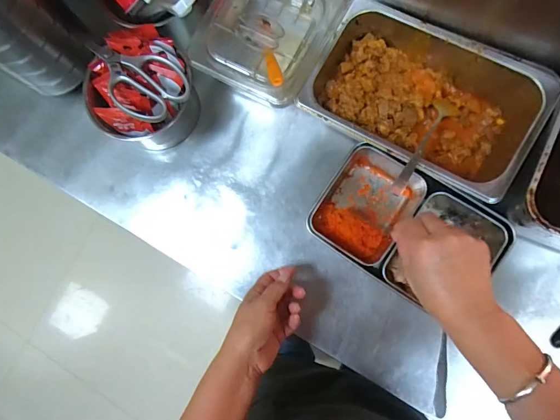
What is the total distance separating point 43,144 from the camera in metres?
0.60

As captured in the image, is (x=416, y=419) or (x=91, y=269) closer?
(x=416, y=419)

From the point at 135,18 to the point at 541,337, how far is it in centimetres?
70.1

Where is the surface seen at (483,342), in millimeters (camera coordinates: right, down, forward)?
(175, 115, 344)

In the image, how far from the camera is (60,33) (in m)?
0.50

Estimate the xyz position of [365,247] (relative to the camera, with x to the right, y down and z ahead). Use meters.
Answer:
(0.114, 0.051, 0.522)

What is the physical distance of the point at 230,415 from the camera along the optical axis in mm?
371

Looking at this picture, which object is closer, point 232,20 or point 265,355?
point 265,355

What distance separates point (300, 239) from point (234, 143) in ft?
0.58

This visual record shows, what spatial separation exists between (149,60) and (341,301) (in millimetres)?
426

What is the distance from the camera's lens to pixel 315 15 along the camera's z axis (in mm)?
484

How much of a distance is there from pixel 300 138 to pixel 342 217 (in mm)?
136

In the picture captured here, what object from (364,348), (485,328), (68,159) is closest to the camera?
(485,328)

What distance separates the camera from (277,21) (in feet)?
1.60

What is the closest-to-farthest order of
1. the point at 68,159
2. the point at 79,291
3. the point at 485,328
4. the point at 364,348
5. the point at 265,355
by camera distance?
the point at 485,328 → the point at 265,355 → the point at 364,348 → the point at 68,159 → the point at 79,291

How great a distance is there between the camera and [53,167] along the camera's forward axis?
1.939 ft

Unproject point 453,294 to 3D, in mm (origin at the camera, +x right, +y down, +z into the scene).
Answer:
(157, 77, 360)

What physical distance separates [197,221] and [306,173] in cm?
17.8

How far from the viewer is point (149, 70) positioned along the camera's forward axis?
497 millimetres

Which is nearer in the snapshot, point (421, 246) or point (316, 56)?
point (421, 246)

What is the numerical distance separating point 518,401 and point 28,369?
1.65 m

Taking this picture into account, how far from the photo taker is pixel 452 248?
363 millimetres

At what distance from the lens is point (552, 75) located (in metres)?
0.45
